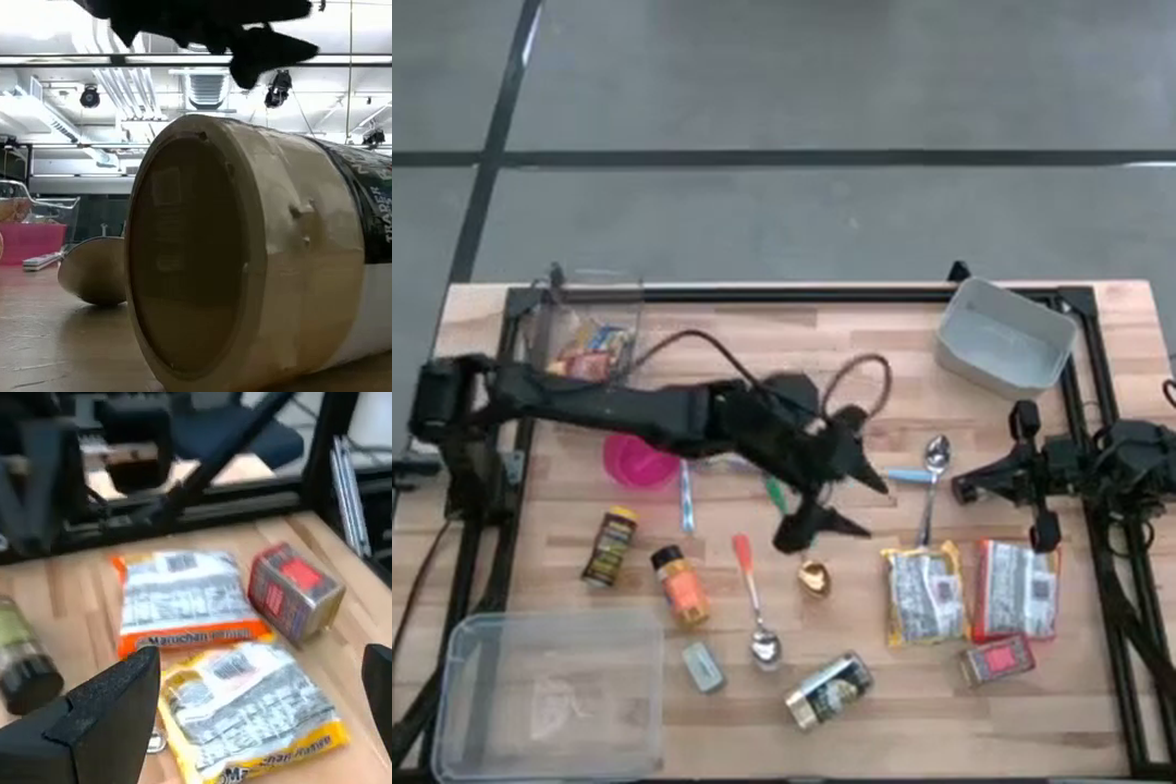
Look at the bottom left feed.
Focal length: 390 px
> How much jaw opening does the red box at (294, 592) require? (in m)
Maybe 0.093 m.
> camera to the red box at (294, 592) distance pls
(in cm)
It's roughly 35.3 cm from the lens.
